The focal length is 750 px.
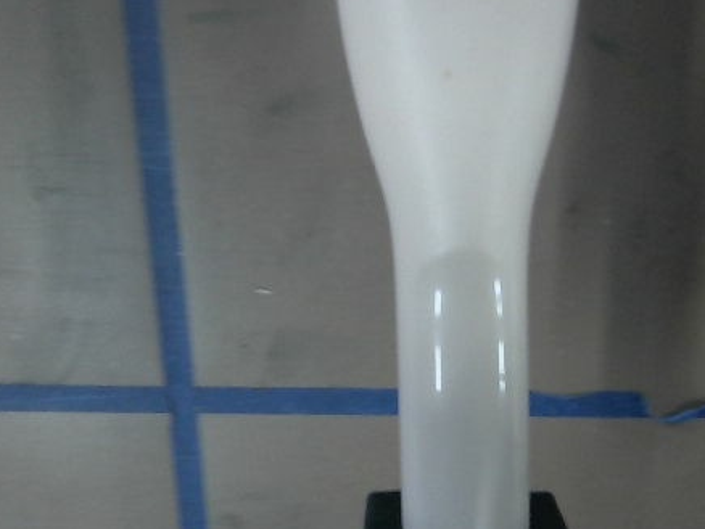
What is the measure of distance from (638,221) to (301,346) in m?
0.112

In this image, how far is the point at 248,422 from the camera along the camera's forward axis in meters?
0.252

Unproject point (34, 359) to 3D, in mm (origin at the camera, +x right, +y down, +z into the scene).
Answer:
(-102, 31, 248)

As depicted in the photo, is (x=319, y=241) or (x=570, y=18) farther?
(x=319, y=241)

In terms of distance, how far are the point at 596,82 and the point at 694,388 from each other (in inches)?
4.18

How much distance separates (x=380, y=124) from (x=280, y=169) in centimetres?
11.2

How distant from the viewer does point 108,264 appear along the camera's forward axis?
0.777ft

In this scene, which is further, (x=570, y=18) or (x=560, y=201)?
(x=560, y=201)

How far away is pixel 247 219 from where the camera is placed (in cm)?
23.0

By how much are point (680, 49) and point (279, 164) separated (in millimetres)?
120

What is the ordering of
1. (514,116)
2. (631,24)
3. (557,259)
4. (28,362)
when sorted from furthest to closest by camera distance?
(28,362) → (557,259) → (631,24) → (514,116)

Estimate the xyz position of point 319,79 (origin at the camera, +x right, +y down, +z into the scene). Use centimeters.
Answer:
(-0.9, -5.3, 21.6)

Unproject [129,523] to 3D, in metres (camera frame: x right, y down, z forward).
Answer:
(-0.078, 0.091, 0.267)

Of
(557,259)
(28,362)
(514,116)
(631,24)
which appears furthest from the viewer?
(28,362)

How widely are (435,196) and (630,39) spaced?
0.126 m

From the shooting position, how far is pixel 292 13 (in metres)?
0.210

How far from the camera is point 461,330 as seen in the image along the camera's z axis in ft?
0.380

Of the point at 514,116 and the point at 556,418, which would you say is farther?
the point at 556,418

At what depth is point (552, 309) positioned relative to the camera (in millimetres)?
233

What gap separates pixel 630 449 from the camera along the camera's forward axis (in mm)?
247

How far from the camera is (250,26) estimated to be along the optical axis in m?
0.212

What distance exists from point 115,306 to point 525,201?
0.162 meters

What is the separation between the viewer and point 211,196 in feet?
0.749
